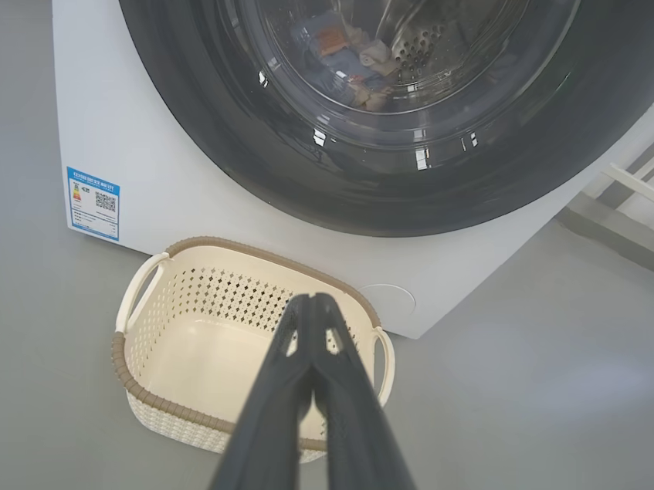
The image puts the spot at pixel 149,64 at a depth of 0.327 m.
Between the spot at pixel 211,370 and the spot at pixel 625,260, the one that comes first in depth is the spot at pixel 211,370.
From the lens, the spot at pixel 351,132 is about 0.395 m away.
